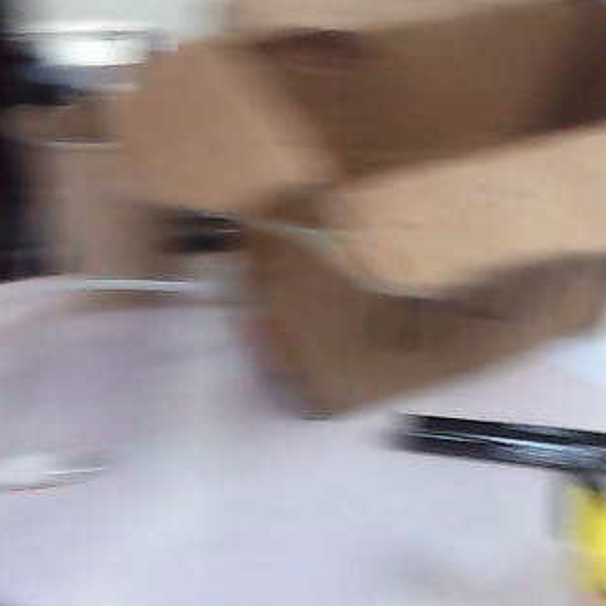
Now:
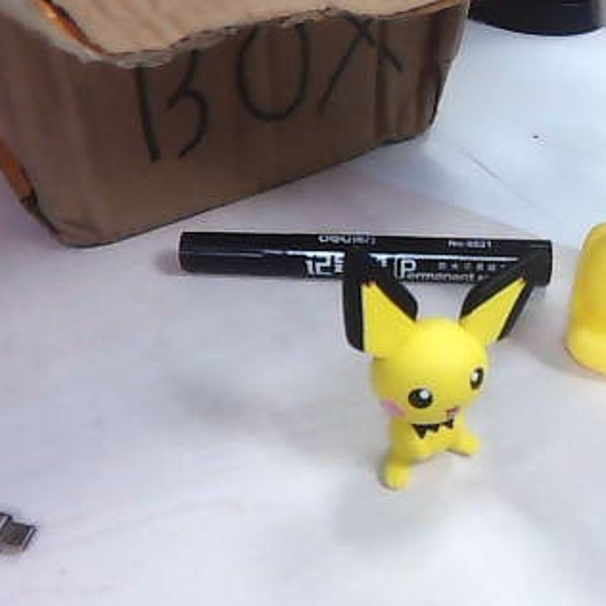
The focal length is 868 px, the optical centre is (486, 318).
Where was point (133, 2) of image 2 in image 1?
[411, 245]
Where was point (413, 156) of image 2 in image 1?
[592, 350]
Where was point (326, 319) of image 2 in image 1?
[521, 504]
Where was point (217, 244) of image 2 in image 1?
[435, 427]
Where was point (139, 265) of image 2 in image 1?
[365, 440]
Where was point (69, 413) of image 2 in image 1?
[306, 573]
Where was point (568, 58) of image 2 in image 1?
out of view
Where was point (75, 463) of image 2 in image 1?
out of view
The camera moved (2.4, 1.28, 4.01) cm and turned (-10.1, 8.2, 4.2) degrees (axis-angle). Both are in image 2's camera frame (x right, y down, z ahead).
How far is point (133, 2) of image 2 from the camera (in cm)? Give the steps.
In image 1: (411, 245)
Lens distortion: small
Without the rotation = (411, 245) rotated by (10.1, -8.2, -4.2) degrees = (267, 94)
Parallax in x = 267 - 133 = 134 px
Pixels from centre = 267 - 486 = -219 px
Depth = (focal length * move right - pixels from centre * move ahead) / parallax = (868 * 2.4 - (-219) * 4.01) / 134 = (2083.2 - (-878.19)) / 134 = 2961.39 / 134 = 22.1 cm
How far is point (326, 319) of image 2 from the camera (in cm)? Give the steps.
In image 1: (521, 504)
Lens distortion: small
Without the rotation = (521, 504) rotated by (10.1, -8.2, -4.2) degrees = (405, 350)
Parallax in x = 405 - 326 = 79 px
Pixels from centre = 405 - 486 = -81 px
Depth = (focal length * move right - pixels from centre * move ahead) / parallax = (868 * 2.4 - (-81) * 4.01) / 79 = (2083.2 - (-324.81)) / 79 = 2408.01 / 79 = 30.5 cm
